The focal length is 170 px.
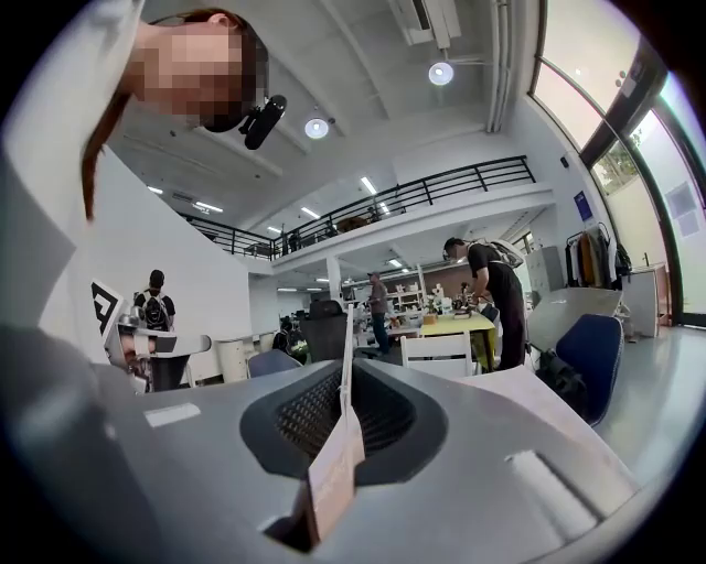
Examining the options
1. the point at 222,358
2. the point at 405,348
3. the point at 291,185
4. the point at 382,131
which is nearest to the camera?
the point at 405,348

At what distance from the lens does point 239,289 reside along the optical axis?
2833mm

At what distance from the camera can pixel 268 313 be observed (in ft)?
18.774

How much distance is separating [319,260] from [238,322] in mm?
2452

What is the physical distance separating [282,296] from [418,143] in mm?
6995

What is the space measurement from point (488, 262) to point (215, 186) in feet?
25.186

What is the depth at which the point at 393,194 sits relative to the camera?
162.24 inches

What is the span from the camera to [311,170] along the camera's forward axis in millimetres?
4801

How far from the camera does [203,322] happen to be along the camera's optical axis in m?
1.984

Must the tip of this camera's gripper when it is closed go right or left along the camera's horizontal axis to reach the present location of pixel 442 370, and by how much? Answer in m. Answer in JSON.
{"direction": "right", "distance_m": 0.476}

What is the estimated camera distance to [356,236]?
3.785 metres

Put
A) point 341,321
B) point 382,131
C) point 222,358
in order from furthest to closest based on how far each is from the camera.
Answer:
point 382,131, point 222,358, point 341,321

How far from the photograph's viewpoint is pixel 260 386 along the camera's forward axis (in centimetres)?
6.5

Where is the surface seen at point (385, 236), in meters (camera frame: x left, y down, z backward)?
(-0.731, -0.944, -3.587)

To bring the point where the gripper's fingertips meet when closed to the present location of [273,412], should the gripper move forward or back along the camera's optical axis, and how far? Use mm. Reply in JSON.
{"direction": "back", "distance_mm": 48}

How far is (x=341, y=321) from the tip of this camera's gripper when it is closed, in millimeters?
1604

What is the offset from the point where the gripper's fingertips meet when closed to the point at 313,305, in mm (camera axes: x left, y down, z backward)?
(371, 212, -1474)

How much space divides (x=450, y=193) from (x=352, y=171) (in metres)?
2.960

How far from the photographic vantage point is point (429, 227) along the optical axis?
10.419 ft

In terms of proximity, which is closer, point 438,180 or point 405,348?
point 405,348

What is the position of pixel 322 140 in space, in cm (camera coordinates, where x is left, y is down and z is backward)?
(92.7, -428.4, -421.7)

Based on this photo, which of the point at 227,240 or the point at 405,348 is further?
the point at 227,240

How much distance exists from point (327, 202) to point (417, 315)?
5.403 meters

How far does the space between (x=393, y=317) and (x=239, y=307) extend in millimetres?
3341

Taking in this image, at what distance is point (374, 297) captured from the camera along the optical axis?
3.131m

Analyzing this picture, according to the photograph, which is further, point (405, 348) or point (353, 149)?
point (353, 149)

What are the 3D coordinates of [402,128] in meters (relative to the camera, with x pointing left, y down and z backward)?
(-1.387, -4.228, -3.604)
